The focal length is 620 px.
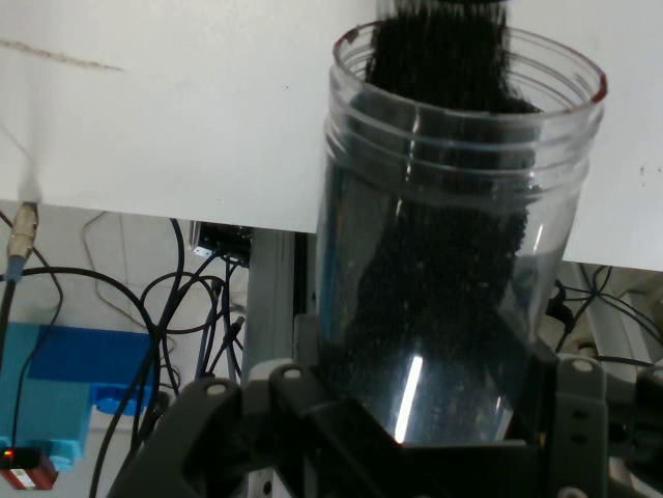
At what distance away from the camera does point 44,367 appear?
1.57 meters

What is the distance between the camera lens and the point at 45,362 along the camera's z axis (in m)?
1.57

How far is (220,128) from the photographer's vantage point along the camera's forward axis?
0.37m

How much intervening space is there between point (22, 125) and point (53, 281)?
4.067 ft

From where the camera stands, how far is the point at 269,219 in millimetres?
442

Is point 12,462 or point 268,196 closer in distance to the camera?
point 268,196

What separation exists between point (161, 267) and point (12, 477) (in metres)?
0.63

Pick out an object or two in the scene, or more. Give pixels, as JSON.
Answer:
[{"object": "jar", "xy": [445, 260]}]

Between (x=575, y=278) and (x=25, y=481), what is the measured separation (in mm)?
1374

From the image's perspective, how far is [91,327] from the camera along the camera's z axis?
166.2 centimetres

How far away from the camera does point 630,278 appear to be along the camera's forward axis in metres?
1.34

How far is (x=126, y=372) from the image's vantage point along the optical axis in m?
1.63

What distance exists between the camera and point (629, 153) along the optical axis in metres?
0.40

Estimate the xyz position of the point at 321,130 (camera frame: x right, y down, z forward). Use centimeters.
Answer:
(-0.6, -7.1, 37.6)

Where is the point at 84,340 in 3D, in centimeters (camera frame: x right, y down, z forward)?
(-64.0, 24.1, 163.5)

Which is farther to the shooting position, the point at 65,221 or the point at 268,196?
the point at 65,221

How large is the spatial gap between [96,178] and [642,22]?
1.075ft
